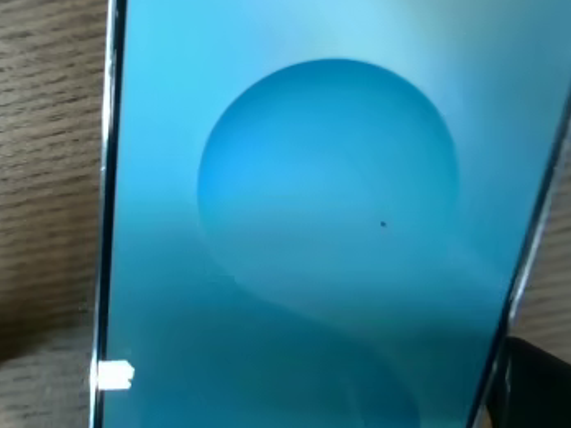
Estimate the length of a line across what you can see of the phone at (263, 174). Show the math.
Physical span ~ 7.4 cm
Endpoints: (103, 166), (549, 189)
Apparent span = sqrt((549 - 103)**2 + (189 - 166)**2) = 447 px
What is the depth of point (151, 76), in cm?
7.9
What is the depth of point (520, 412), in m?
0.085
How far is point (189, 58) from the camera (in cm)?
7.9
